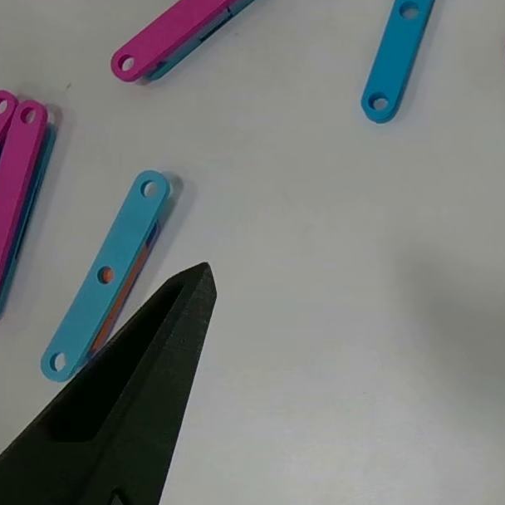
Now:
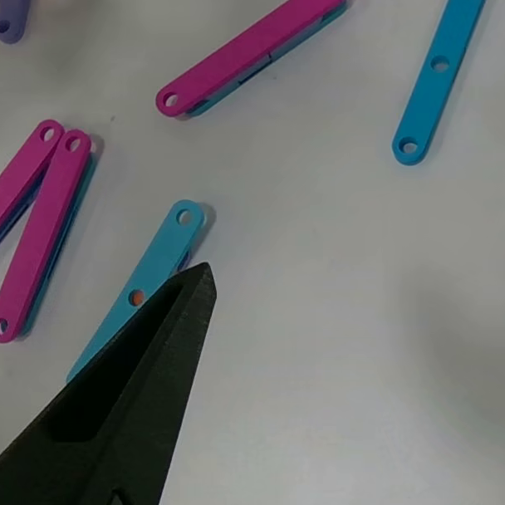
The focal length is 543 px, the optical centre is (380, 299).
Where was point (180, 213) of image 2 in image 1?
[145, 184]
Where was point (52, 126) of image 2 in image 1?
[5, 97]
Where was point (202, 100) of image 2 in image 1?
[160, 61]
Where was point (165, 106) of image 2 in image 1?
[122, 70]
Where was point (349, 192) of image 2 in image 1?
[319, 154]
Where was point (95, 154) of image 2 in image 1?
[54, 126]
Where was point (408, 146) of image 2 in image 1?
[378, 102]
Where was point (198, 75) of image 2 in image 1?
[153, 34]
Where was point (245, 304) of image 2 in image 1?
[218, 276]
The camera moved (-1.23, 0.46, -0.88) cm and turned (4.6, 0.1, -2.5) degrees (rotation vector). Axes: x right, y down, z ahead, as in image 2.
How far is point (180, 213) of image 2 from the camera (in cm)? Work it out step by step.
Match in image 1: (145, 184)
Lens distortion: small
With the camera's turn undone = (145, 184) rotated by (-4.6, -0.1, 2.5) degrees = (151, 219)
Disparity in x = 151 - 180 = -29 px
Pixels from centre = 151 - 380 = -229 px
Depth = (focal length · move right - pixels from centre · move ahead) / disparity = (543 · (-1.23) - (-229) · (-0.88)) / (-29) = (-667.89 - 201.52) / (-29) = -869.41 / (-29) = 30.0 cm
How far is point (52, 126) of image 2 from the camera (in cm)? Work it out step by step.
Match in image 1: (5, 97)
Lens distortion: small
With the camera's turn undone = (5, 97) rotated by (-4.6, -0.1, 2.5) degrees = (22, 130)
Disparity in x = 22 - 52 = -30 px
Pixels from centre = 22 - 380 = -358 px
Depth = (focal length · move right - pixels from centre · move ahead) / disparity = (543 · (-1.23) - (-358) · (-0.88)) / (-30) = (-667.89 - 315.04) / (-30) = -982.93 / (-30) = 32.8 cm
